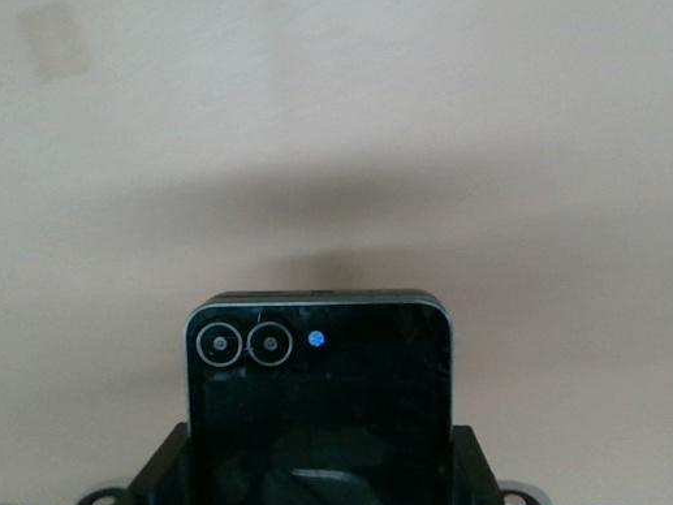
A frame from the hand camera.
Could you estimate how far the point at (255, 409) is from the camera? Along the camera's viewing axis, the point at (255, 409) is 14.0 centimeters out.
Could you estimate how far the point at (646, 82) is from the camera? Along the camera's viewing axis, the point at (646, 82) is 23.5 centimeters out.
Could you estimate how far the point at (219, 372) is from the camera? Along the camera's viewing axis, the point at (219, 372) is 14.0 centimeters out.
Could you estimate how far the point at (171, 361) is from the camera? Along the camera's viewing axis, the point at (171, 361) is 26.4 centimeters out.
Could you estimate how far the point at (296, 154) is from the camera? Along the camera's viewing axis, the point at (296, 154) is 23.9 centimeters out.
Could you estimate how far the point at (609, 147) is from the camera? Along the camera's viewing axis, the point at (609, 147) is 24.3 centimeters out.
